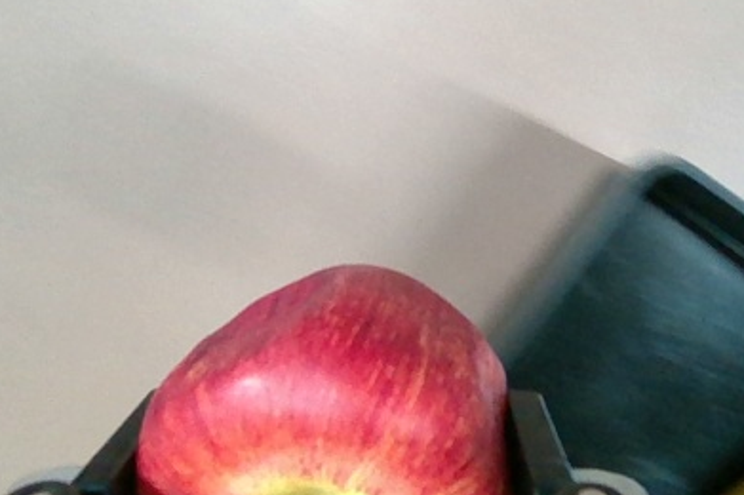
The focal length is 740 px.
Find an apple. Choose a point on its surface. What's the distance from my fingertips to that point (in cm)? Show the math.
Where the fingertips would meet: pixel (342, 445), depth ≈ 16.4 cm
Apple: pixel (326, 435), depth ≈ 12.3 cm
Ahead = object depth - fingertip depth = 12.3 - 16.4 = -4.1 cm
Right of the fingertips ≈ 0.0 cm
Down from the fingertips ≈ -1.7 cm
Distance = √(ahead² + right² + down²) = √((-4.1)² + 0.0² + (-1.7)²) = 4.4 cm
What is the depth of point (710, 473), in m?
0.35
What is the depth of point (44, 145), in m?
0.39
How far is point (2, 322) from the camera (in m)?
0.40
